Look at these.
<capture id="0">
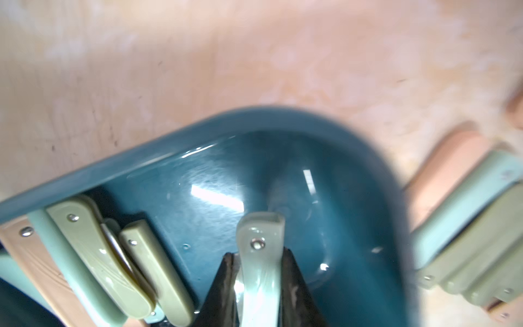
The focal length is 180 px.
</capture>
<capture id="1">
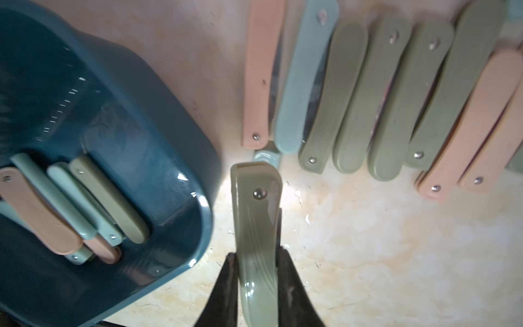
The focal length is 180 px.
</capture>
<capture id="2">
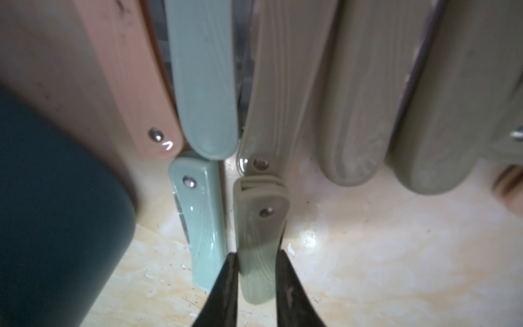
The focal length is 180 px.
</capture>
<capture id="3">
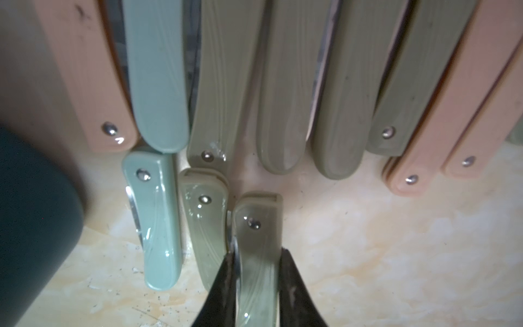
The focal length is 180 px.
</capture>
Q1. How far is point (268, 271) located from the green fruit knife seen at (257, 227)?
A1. About 23 millimeters.

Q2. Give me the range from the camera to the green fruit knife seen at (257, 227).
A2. About 85 millimeters.

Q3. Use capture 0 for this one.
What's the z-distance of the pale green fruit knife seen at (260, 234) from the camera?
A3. About 78 millimeters.

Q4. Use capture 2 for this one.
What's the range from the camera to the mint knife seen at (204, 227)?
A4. About 96 millimeters.

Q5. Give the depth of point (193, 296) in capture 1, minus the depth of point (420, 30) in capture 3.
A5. 174 millimeters.

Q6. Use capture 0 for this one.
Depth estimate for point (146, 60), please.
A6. About 103 millimeters.

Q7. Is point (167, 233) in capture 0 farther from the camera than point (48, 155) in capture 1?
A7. No.

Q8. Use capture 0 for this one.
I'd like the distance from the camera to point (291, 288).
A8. About 69 millimeters.

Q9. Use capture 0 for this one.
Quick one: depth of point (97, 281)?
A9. About 127 millimeters.

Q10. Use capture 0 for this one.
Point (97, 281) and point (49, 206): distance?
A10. About 57 millimeters.

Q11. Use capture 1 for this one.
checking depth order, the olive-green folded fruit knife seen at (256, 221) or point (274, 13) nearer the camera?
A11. The olive-green folded fruit knife seen at (256, 221).

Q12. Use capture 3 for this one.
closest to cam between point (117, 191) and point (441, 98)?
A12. Point (441, 98).

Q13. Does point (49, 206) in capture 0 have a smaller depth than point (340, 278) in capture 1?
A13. Yes.

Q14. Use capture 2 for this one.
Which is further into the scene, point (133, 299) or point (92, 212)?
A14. Point (133, 299).

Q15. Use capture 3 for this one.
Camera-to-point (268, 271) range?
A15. About 89 millimeters.

